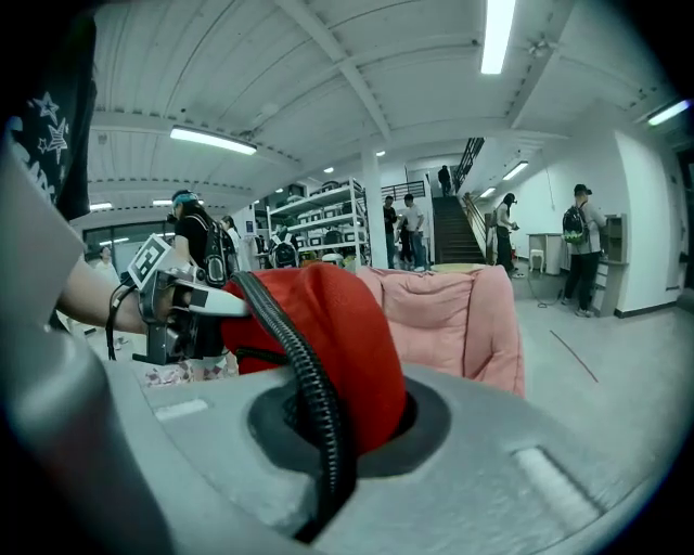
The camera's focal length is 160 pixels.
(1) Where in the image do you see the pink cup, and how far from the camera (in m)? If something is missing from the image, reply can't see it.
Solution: can't see it
